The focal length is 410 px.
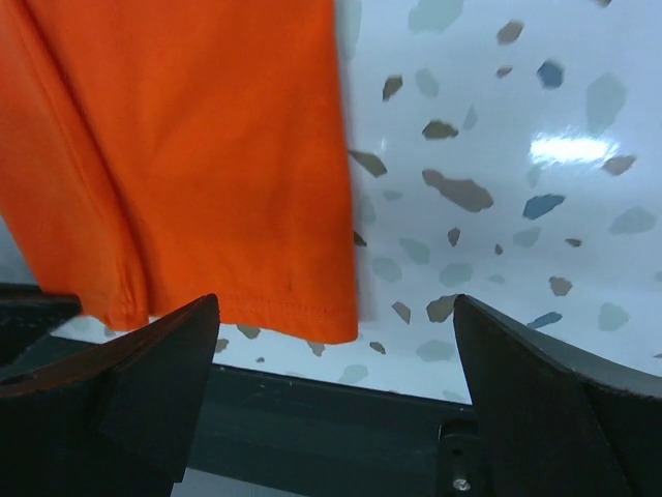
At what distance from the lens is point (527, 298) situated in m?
0.185

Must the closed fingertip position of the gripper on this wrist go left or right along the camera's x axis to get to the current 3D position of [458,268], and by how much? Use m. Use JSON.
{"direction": "right", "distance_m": 0.056}

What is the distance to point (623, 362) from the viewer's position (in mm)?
188

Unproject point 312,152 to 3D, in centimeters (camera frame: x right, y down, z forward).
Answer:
(-1.1, -4.4, 17.4)

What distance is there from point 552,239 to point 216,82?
0.510 feet

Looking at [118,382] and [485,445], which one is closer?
[118,382]

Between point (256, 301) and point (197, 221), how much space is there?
0.051 m

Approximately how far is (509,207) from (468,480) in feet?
0.564

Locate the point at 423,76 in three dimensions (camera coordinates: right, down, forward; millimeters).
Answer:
(32, -67, 152)

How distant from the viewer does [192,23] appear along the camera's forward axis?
161 mm

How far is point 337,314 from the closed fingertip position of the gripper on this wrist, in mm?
52

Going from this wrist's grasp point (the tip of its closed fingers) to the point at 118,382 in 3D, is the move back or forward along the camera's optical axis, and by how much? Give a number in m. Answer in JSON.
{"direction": "back", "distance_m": 0.068}

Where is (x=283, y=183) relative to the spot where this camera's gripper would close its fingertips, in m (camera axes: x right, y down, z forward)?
(-0.023, -0.050, 0.034)

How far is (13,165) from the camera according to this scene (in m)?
0.202

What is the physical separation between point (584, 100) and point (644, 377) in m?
0.108

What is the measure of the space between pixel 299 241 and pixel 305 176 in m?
0.031

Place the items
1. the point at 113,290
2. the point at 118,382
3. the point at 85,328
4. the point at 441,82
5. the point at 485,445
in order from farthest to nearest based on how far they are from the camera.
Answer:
the point at 85,328, the point at 113,290, the point at 441,82, the point at 485,445, the point at 118,382

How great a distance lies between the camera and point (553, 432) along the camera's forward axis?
8.0cm

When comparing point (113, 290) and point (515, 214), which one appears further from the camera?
point (113, 290)

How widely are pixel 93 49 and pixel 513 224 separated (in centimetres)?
19.7

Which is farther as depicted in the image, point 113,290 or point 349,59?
point 113,290

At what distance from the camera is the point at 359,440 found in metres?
0.255

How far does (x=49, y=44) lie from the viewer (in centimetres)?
18.0

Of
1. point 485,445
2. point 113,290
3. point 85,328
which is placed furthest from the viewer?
point 85,328

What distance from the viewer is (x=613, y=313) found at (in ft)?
0.584

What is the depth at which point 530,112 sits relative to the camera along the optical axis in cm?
14.9

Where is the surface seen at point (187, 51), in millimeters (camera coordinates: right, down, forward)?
(-63, -84, 167)
